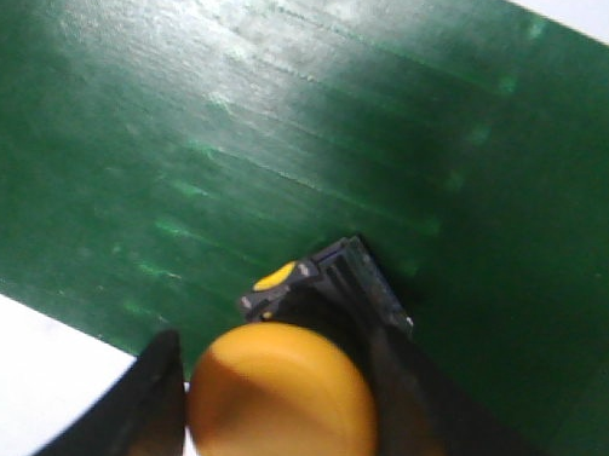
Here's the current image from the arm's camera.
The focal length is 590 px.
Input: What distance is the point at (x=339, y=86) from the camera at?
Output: 17.1 cm.
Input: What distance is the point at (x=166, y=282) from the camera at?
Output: 19.0 cm.
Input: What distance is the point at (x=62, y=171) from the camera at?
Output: 18.4 cm.
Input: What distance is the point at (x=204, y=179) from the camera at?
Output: 18.1 cm.
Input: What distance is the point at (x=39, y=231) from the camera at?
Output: 19.0 cm.
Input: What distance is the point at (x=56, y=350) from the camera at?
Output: 27.7 cm.
